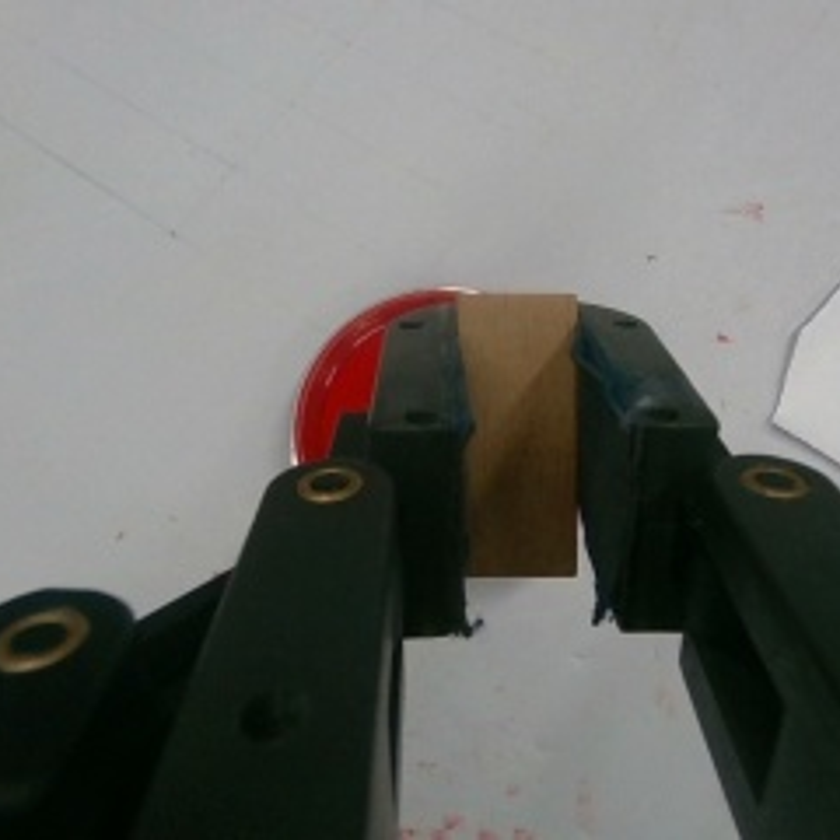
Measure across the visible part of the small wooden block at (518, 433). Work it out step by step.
Physical size ≈ 3.8 cm
Endpoints: (518, 295), (518, 575)
Apparent size = 575 - 295 = 280 px
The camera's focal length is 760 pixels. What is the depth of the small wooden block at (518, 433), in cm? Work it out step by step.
Depth = focal length · physical size / apparent size = 760 · 3.8 / 280 = 10.3 cm
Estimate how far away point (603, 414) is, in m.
0.09
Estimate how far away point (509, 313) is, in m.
0.10
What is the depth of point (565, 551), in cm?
10.4
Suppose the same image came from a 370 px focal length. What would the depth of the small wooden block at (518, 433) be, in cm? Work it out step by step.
Depth = focal length · physical size / apparent size = 370 · 3.8 / 280 = 5.0 cm
